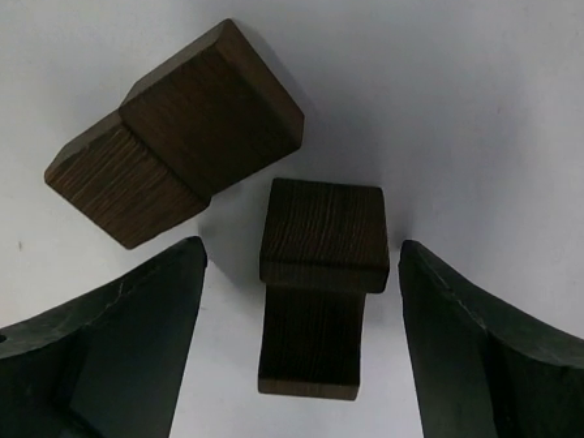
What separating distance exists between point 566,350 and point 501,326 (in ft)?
0.044

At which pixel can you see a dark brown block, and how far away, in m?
(321, 269), 0.120 m

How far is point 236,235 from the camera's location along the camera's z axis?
153 millimetres

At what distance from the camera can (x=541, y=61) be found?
0.108m

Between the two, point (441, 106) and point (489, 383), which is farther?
point (441, 106)

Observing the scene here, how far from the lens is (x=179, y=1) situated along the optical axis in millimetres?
107

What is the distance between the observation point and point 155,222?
13.3cm

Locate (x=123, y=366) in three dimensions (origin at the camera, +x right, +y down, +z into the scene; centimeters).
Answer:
(-3.0, 2.6, 9.4)

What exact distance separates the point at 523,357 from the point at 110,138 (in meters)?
0.095

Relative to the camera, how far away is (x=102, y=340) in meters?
0.084

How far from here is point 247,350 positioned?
193 millimetres

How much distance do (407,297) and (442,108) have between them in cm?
4.8

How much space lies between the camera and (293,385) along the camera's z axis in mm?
149

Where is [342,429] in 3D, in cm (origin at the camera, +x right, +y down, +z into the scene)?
(2.2, 9.2, 23.0)

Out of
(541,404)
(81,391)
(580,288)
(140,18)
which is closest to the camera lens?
(541,404)

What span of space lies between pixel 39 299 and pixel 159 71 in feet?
0.352

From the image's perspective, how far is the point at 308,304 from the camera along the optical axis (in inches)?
5.92

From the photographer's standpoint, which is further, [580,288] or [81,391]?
[580,288]
